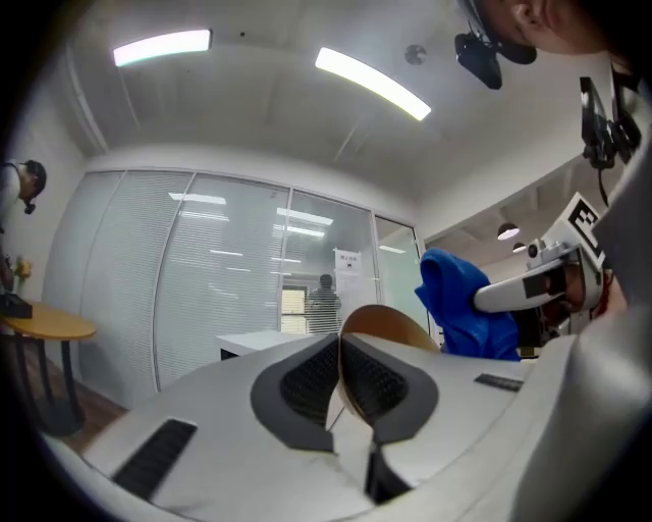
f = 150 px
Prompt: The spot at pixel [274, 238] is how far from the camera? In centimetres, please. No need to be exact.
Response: Roughly 138cm

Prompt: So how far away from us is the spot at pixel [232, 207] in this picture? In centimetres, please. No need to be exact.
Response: Roughly 128cm

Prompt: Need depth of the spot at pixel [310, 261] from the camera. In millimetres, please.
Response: Roughly 1459mm

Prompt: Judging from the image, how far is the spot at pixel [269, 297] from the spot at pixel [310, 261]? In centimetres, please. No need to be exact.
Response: Roughly 50cm

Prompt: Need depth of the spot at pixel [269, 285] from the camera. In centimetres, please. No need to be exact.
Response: Roughly 124cm

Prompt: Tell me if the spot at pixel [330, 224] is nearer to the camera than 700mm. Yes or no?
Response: No

